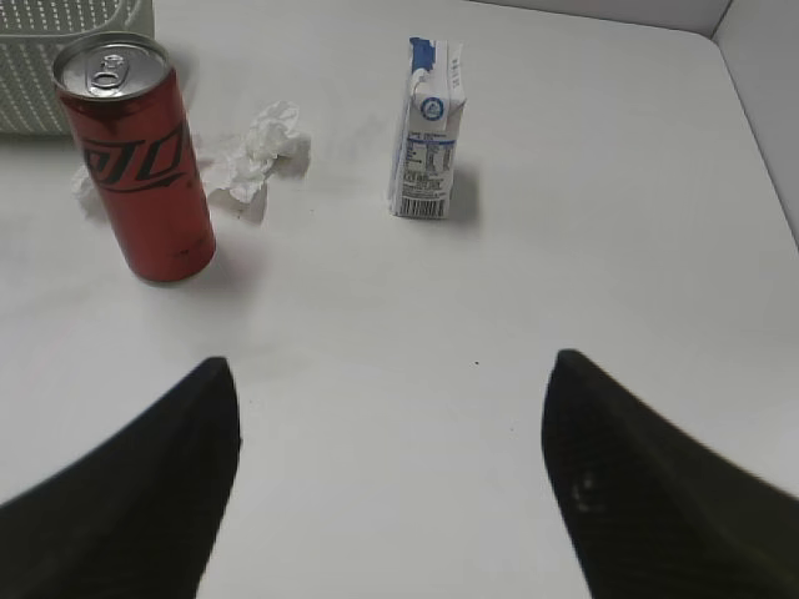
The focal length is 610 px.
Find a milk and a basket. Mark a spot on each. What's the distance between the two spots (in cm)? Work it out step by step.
Milk: pixel (422, 169), depth ≈ 39.6 cm
Basket: pixel (26, 102), depth ≈ 41.7 cm
Gap in the image plane ≈ 27.1 cm
Depth gap = 41.7 − 39.6 = 2.1 cm
Total distance = √(gap in the image plane² + depth gap²) = √(27.1² + 2.1²) = 27.2 cm
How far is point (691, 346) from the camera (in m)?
0.39
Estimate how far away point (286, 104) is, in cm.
44.9
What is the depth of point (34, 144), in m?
0.45
